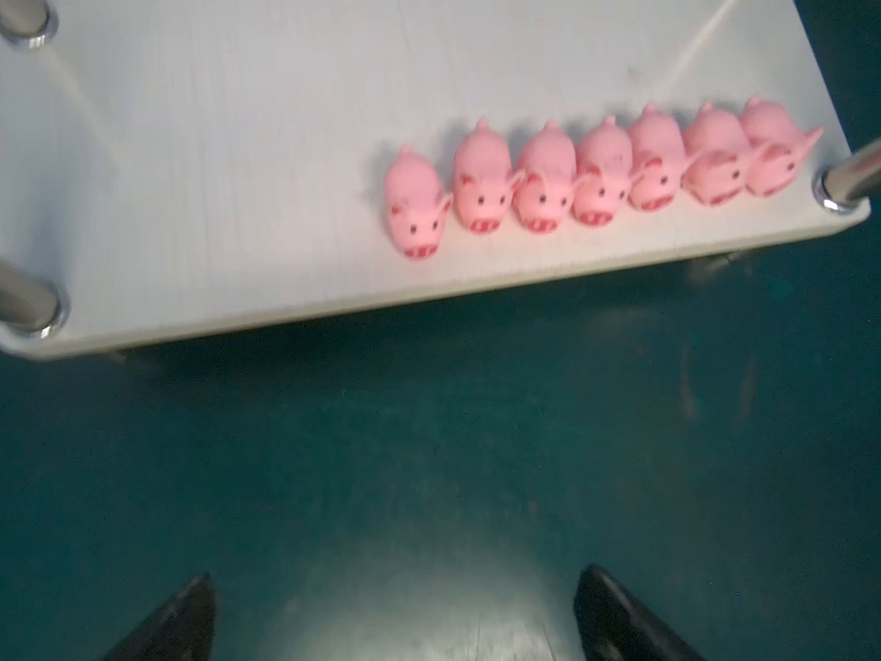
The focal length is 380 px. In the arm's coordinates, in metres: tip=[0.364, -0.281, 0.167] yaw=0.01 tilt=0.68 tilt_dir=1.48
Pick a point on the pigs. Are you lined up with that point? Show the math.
Pigs: pixel (599, 174)
Spot straight below the gripper: (372, 504)
Error right in the picture ≈ 0.117 m
Error up in the picture ≈ 0.164 m
Picture right, in the arm's axes = (cos(yaw), sin(yaw)) = (cos(0.01), sin(0.01)) = (1.000, 0.010)
Picture up, in the arm's axes = (-sin(yaw), cos(yaw)) = (-0.010, 1.000)
Move = error right · picture right + error up · picture up = 0.117 · (1.000, 0.010) + 0.164 · (-0.010, 1.000) = (0.115, 0.165) m
New position = tip + move = (0.364, -0.281) + (0.115, 0.165) = (0.479, -0.116) m
Distance to move = √(0.115² + 0.165²) = 0.201 m
Lined up (within 0.02 m)? 0.201 ≥ 0.02, so no
